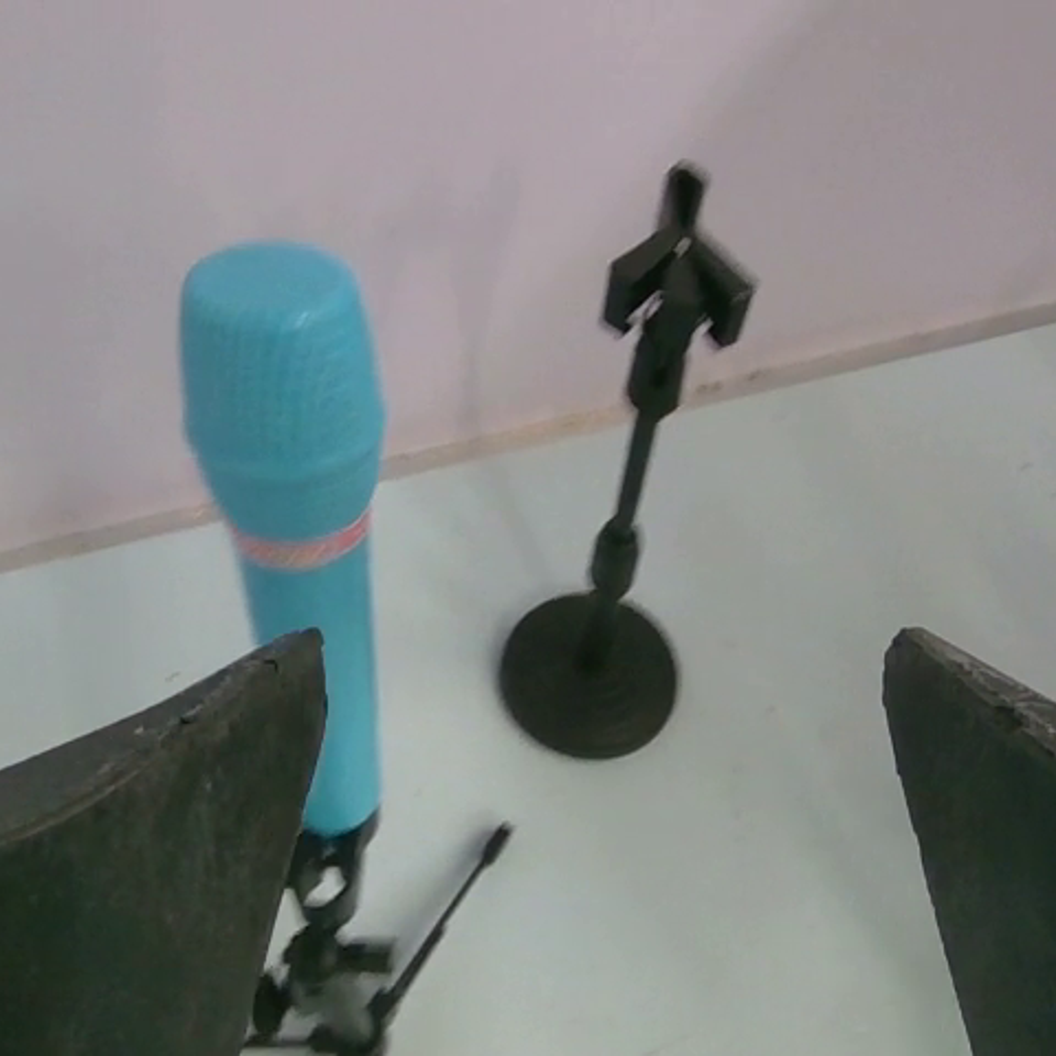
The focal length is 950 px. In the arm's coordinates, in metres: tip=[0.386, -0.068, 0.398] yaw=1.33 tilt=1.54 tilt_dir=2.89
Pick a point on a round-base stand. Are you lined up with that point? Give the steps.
Round-base stand: pixel (590, 683)
Spot straight below the gripper: below the image
Offset right in the image ≈ 0.027 m
Offset up in the image ≈ 0.201 m
Image right, in the arm's axes = (cos(yaw), sin(yaw)) = (cos(1.33), sin(1.33)) = (0.238, 0.971)
Image up, in the arm's axes = (-sin(yaw), cos(yaw)) = (-0.971, 0.238)
Move = offset right × image right + offset up × image up = 0.027 × (0.238, 0.971) + 0.201 × (-0.971, 0.238) = (-0.189, 0.074) m
Goal = tip + move = (0.386, -0.068) + (-0.189, 0.074) = (0.197, 0.006) m
Length of the move = √((-0.189)² + 0.074²) = 0.203 m
Lined up (within 0.02 m)? 0.203 ≥ 0.02, so no
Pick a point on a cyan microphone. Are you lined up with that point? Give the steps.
Cyan microphone: pixel (291, 496)
Spot straight below the gripper: below the image
Offset right in the image ≈ -0.068 m
Offset up in the image ≈ 0.064 m
Image right, in the arm's axes = (cos(yaw), sin(yaw)) = (cos(1.33), sin(1.33)) = (0.238, 0.971)
Image up, in the arm's axes = (-sin(yaw), cos(yaw)) = (-0.971, 0.238)
Move = offset right × image right + offset up × image up = -0.068 × (0.238, 0.971) + 0.064 × (-0.971, 0.238) = (-0.078, -0.051) m
Goal = tip + move = (0.386, -0.068) + (-0.078, -0.051) = (0.308, -0.119) m
Length of the move = √((-0.078)² + (-0.051)²) = 0.093 m
Lined up (within 0.02 m)? 0.093 ≥ 0.02, so no
